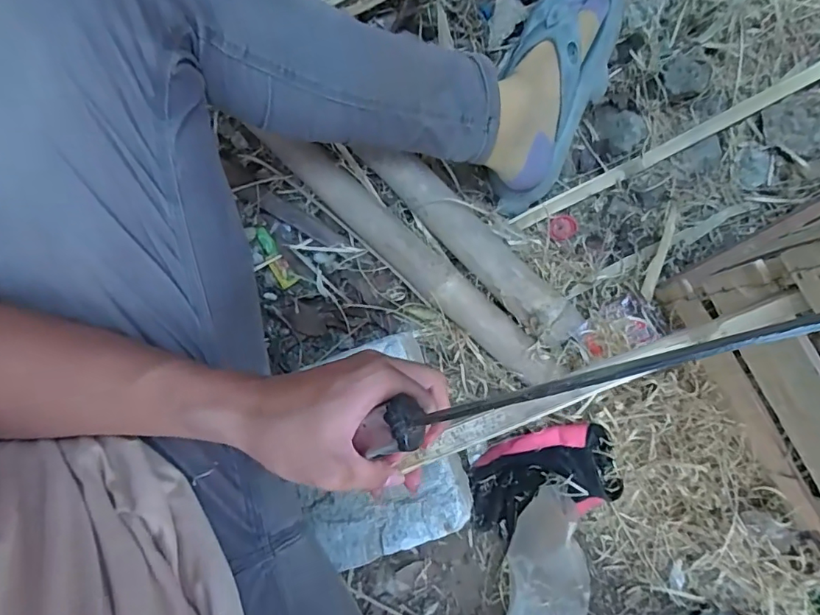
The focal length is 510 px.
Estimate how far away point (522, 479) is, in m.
0.531
